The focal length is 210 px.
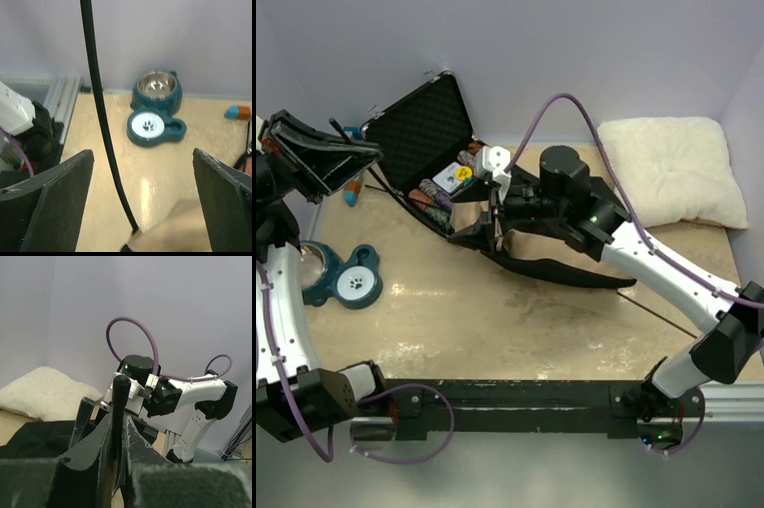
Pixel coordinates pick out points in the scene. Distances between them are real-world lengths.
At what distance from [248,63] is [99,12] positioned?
1.536ft

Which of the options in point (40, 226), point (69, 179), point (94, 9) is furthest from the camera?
point (94, 9)

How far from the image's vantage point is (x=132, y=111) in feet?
2.098

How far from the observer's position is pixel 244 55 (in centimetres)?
59.9

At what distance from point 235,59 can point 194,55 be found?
0.435ft

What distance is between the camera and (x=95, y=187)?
496 mm

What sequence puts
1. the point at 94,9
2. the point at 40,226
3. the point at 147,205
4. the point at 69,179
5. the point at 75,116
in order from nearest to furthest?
the point at 40,226 < the point at 69,179 < the point at 147,205 < the point at 94,9 < the point at 75,116

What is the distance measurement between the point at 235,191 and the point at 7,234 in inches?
3.12

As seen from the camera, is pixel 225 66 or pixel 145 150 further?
pixel 225 66

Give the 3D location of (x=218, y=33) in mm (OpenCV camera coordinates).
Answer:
(255, -256, 553)

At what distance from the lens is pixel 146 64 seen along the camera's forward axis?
654 millimetres

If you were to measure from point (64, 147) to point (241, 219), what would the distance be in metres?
0.534

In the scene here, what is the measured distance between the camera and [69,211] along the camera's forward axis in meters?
0.106

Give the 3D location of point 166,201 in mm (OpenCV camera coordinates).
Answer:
(95, 176, 472)

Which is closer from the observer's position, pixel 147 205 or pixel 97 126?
pixel 147 205

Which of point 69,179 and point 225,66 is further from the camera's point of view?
point 225,66

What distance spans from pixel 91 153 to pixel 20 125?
0.310 metres

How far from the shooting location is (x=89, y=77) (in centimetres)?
71.6

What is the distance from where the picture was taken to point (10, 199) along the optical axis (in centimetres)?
6.4

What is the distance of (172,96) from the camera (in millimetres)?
580

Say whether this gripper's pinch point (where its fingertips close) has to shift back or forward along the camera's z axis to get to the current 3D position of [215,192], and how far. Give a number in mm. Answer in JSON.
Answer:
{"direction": "back", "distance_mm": 50}

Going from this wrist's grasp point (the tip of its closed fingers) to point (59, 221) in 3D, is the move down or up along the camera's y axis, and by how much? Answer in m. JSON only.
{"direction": "down", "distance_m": 0.022}

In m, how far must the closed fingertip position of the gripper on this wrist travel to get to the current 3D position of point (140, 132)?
0.408

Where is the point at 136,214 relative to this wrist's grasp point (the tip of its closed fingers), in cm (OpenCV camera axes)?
(1.1, 17.7, 30.8)

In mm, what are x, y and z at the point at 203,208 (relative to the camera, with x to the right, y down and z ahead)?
(47, 50, 119)

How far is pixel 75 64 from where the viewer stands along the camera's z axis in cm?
67.9

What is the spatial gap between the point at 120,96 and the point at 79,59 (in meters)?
0.171
